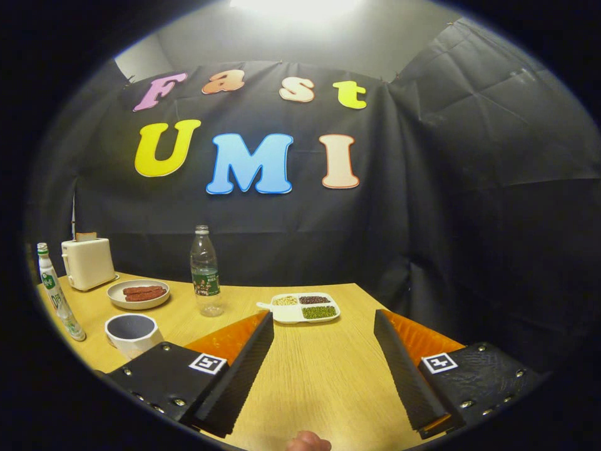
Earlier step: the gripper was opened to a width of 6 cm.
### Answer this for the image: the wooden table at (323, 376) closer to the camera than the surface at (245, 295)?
Yes

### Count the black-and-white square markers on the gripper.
There are two square markers on the gripper.

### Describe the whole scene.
A two-fingered gripper reaches over a light wooden table holding a white toaster, a dish of reddish-brown sticks, bottles, a white mug and a divided white tray of small beans or grains. Behind the table hangs a black cloth backdrop with colourful letters spelling "Fast UMI".

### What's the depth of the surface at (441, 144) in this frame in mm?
612

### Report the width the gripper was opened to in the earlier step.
6 cm

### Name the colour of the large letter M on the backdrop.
Blue

